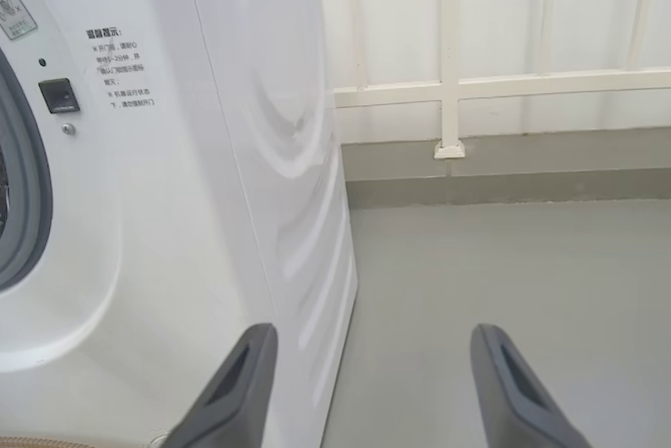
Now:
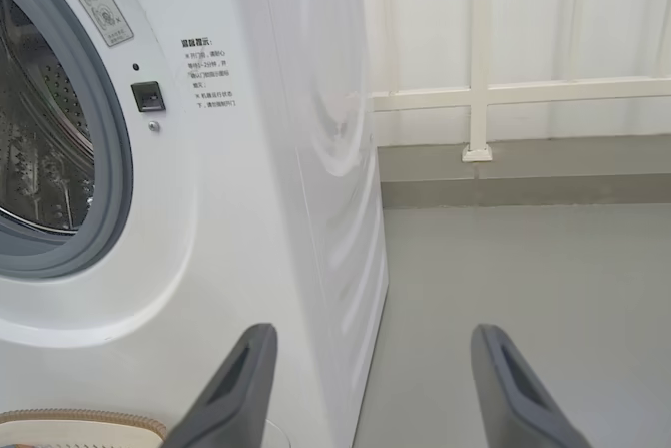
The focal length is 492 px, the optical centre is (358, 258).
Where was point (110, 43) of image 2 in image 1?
[12, 36]
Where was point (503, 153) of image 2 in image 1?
[476, 149]
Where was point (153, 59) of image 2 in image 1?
[60, 53]
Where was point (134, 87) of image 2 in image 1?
[42, 85]
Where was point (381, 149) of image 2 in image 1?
[346, 147]
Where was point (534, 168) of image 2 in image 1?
[507, 165]
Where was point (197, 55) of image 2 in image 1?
[106, 48]
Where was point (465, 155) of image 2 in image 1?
[437, 152]
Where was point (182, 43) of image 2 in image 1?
[88, 34]
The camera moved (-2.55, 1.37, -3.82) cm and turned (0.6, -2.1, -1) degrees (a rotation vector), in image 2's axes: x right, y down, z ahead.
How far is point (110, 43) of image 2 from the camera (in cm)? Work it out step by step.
Same point in image 1: (12, 36)
Lens distortion: too large to triangulate
Depth ≈ 34.3 cm
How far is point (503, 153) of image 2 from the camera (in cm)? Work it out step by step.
Same point in image 1: (476, 149)
Lens distortion: small
Without the rotation = (476, 149) rotated by (-0.6, 2.1, 1) degrees = (497, 156)
Shift in x = 497 - 503 = -6 px, too small to triangulate
Depth ≈ 111.2 cm
